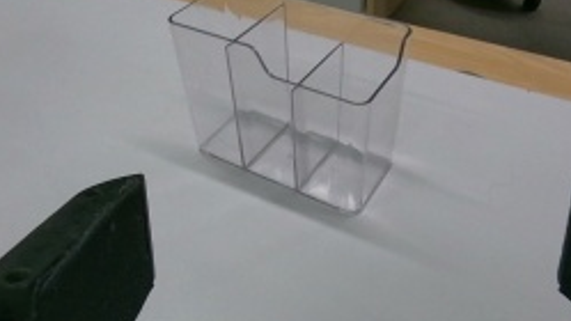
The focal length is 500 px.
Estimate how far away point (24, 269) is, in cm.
6.4
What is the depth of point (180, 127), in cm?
37.2
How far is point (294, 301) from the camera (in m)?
0.265
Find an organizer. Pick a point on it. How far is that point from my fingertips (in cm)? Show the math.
Where the fingertips would meet: pixel (349, 204), depth ≈ 11.2 cm
Organizer: pixel (292, 65), depth ≈ 32.3 cm
Forward = object depth - fingertip depth = 32.3 - 11.2 = 21.1 cm
Right of the fingertips ≈ -2.0 cm
Down from the fingertips ≈ -7.5 cm
Total distance = √(forward² + right² + down²) = √(21.1² + (-2.0)² + (-7.5)²) = 22.5 cm
